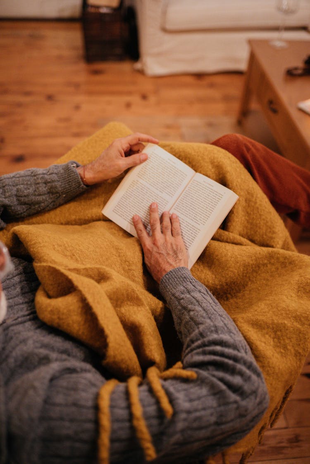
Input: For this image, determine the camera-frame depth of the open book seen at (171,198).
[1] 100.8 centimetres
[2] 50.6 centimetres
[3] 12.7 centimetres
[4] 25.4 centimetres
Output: 1
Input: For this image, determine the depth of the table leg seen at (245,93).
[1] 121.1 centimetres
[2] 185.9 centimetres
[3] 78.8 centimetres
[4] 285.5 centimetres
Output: 2
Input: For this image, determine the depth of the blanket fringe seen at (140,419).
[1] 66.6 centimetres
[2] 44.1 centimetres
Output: 1
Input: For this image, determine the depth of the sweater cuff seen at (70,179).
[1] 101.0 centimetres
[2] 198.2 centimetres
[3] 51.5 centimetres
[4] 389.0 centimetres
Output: 1
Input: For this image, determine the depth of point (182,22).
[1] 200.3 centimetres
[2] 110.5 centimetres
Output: 1
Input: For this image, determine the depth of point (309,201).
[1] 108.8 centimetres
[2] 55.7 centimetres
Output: 1
